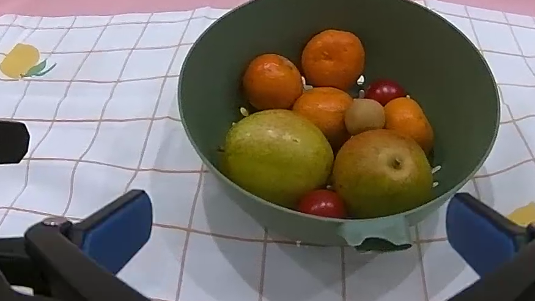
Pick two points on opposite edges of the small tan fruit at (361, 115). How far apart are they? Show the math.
Actual size ≈ 2.7 cm
Edges: (344, 120), (384, 109)
Apparent size = √((384 − 344)² + (120 − 109)²) = 41 px
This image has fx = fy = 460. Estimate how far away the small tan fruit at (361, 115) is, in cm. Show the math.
Distance from the camera = focal length × actual size ÷ apparent size = 460 × 2.7 ÷ 41 = 30.3 cm
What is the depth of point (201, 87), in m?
0.29
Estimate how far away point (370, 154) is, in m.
0.25
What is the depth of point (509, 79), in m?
0.38
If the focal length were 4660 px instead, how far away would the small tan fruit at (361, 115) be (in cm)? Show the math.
Distance from the camera = focal length × actual size ÷ apparent size = 4660 × 2.7 ÷ 41 = 306.9 cm
